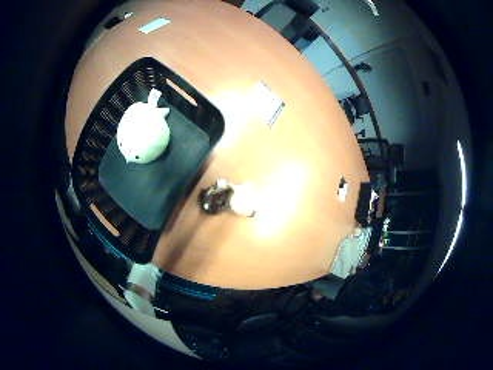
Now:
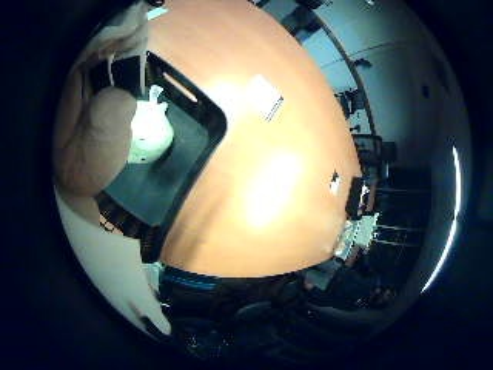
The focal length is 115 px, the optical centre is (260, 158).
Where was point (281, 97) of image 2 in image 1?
[282, 104]
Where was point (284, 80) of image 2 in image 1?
[285, 87]
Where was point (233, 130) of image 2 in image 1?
[234, 135]
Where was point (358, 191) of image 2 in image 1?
[367, 198]
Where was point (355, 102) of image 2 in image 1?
[358, 107]
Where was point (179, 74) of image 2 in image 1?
[179, 79]
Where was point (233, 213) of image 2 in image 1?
[235, 221]
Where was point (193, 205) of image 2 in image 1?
[193, 212]
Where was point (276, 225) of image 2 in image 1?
[282, 235]
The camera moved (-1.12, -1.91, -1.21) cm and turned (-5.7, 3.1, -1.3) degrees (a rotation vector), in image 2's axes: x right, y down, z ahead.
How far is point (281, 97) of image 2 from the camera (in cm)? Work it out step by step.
Match in image 1: (282, 104)
Lens distortion: small
Without the rotation = (282, 104) rotated by (5.7, -3.1, 1.3) degrees = (278, 90)
Parallax in y = 90 - 97 = -7 px, too small to triangulate
Depth ≈ 47.4 cm
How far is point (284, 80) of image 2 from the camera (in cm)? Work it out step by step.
Match in image 1: (285, 87)
Lens distortion: too large to triangulate
Depth ≈ 49.1 cm
